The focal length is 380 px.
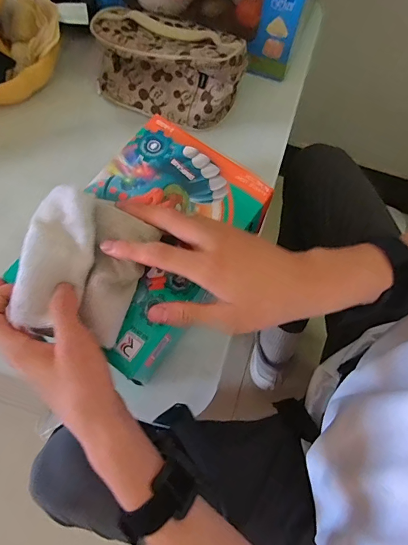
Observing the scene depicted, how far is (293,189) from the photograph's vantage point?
2.111 feet

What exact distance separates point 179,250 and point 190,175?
118 millimetres

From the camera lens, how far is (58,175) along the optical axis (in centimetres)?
52.3

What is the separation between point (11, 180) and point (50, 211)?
26.8cm

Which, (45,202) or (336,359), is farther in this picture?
(336,359)

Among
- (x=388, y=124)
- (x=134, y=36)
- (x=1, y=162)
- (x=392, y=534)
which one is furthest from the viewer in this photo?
(x=388, y=124)

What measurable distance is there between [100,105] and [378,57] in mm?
659

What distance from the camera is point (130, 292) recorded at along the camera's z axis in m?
0.311

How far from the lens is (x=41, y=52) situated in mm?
492

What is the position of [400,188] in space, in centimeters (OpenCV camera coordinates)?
(53.4, -22.8, 103.5)

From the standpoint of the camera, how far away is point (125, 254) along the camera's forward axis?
291 millimetres

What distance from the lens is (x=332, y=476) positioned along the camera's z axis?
1.199 feet

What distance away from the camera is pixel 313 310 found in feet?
1.021

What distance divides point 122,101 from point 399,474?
21.00 inches

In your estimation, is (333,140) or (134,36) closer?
(134,36)

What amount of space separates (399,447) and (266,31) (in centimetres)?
49.9

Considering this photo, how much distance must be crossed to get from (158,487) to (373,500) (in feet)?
0.561

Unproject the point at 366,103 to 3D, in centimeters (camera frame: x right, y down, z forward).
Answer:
(40.0, -41.5, 93.5)

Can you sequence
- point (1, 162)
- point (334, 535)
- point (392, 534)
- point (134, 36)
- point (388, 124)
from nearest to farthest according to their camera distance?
point (392, 534), point (334, 535), point (134, 36), point (1, 162), point (388, 124)

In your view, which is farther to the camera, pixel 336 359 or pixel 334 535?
pixel 336 359

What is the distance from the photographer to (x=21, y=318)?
28.1 centimetres

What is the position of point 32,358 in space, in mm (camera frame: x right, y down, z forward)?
(-124, 62, 272)

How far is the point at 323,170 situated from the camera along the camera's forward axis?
644 millimetres
